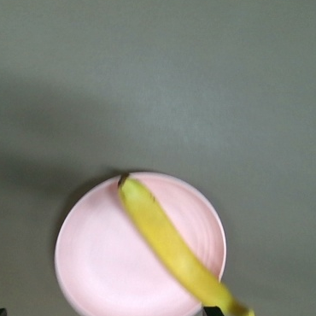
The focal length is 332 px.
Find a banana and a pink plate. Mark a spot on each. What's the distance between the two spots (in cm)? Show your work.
Banana: at (172, 253), depth ≈ 37.2 cm
Pink plate: at (101, 270), depth ≈ 39.9 cm
Offset across the image ≈ 8.7 cm
Depth offset = 39.9 - 37.2 = 2.7 cm
Straight-line distance = sqrt(offset across the image^2 + depth offset^2) = sqrt(8.7^2 + 2.7^2) = 9.1 cm
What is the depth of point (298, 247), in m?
0.415
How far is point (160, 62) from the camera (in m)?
0.353
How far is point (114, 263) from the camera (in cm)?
39.9
